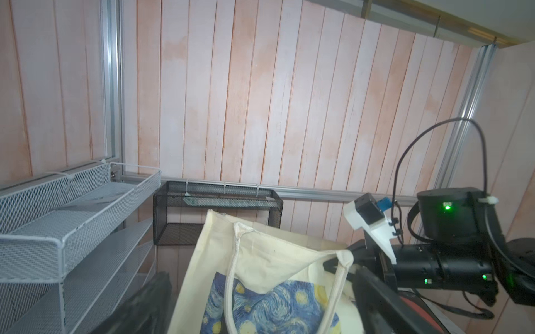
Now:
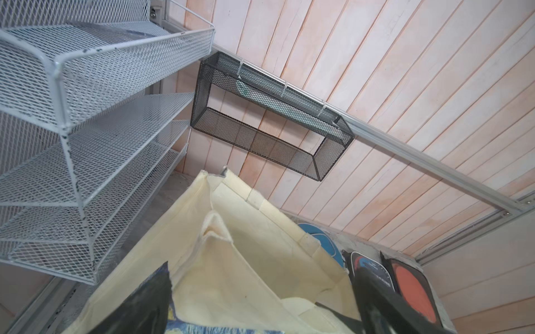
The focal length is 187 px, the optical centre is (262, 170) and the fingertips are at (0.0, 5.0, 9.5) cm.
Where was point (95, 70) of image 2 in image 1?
[83, 234]
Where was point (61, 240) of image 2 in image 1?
out of view
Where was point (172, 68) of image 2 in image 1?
[132, 208]
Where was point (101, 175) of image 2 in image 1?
[80, 310]
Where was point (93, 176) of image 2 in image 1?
[76, 311]
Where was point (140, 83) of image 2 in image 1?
[110, 229]
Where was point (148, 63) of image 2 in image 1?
[113, 215]
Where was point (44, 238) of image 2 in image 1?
out of view
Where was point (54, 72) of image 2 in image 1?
[61, 246]
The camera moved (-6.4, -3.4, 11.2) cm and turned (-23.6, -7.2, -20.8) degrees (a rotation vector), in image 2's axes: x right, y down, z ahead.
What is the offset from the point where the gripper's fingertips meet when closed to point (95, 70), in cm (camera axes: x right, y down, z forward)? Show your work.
Same point in image 1: (83, 234)
Lens distortion: small
With the camera's turn undone = (83, 234) rotated by (23.6, 7.2, 20.8) degrees = (124, 97)
Shift in x = 124 − 95 = 29 px
Pixels from centre = 124 − 262 = -138 px
Depth = (focal length × move right − pixels from centre × move ahead) / shift = (187 × (-6.4) − (-138) × 11.2) / 29 = (-1196.8 − (-1545.6)) / 29 = 348.8 / 29 = 12.0 cm
Right of the camera ≈ -10.7 cm
Down from the camera ≈ -6.0 cm
From the fingertips = (right, down, depth) − fingertips = (-10.7, -6.0, 12.0) − (0.0, 5.0, 9.5) = (-10.7, -11.0, 2.5) cm
Is that point where the fingertips would close? no
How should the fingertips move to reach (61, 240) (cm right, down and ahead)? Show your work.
Same point in image 1: out of view, so can't triangulate
Depth by eye ≈ 20.2 cm
Right of the camera ≈ -21.8 cm
Down from the camera ≈ 7.1 cm
From the fingertips = (right, down, depth) − fingertips = (-21.8, 7.1, 20.2) − (0.0, 5.0, 9.5) = (-21.8, 2.1, 10.7) cm
Is that point where the fingertips would close? no
